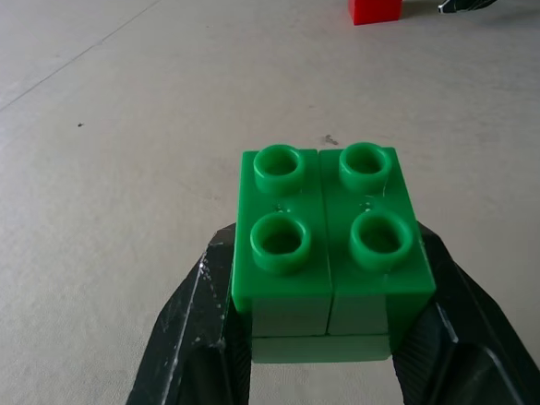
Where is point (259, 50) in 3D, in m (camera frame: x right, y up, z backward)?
(-0.007, 0.104, -0.248)

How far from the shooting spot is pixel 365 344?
74 mm

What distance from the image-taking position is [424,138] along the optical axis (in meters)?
0.173

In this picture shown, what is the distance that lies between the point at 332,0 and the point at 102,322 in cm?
27.1

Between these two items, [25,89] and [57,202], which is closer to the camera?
[57,202]

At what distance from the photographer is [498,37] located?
0.716 feet

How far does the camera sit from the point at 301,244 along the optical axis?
60mm

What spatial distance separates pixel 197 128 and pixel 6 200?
4.09 inches

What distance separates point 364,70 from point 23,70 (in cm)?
24.6

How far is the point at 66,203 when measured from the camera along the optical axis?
7.07 inches

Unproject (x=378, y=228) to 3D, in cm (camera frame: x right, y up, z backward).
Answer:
(1.9, -0.5, -6.5)

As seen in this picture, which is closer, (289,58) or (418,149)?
(418,149)

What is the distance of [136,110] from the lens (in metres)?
0.225

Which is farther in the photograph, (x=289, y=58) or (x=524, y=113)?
(x=289, y=58)

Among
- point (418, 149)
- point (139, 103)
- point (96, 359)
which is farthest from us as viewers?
point (139, 103)

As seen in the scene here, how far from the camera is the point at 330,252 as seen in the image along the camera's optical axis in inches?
2.49

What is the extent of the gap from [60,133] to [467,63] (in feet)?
0.807

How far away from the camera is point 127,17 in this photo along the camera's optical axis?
0.990 feet

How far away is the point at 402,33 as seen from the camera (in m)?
0.237

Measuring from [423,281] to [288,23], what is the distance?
0.250m

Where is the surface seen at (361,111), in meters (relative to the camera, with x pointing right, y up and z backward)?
(0.049, 0.049, -0.195)

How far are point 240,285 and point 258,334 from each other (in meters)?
0.015

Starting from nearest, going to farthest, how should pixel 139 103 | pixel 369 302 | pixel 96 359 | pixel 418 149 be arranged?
pixel 369 302, pixel 96 359, pixel 418 149, pixel 139 103
